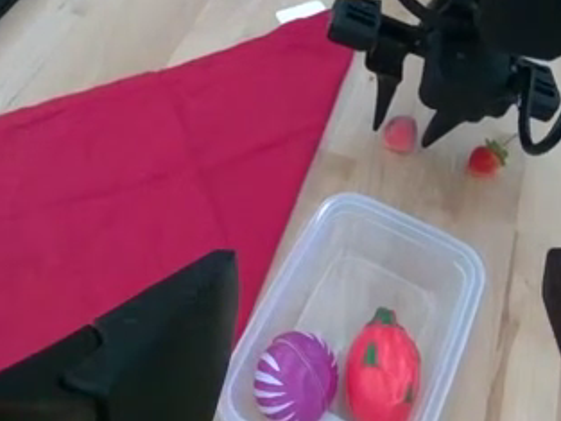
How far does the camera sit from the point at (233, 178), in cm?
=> 46.4 cm.
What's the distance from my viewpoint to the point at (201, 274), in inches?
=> 3.7 in.
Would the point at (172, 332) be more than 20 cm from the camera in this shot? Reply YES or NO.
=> NO.
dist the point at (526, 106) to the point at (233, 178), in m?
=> 0.225 m.
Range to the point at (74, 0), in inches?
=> 21.9 in.
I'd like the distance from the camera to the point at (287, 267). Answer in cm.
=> 41.4 cm.
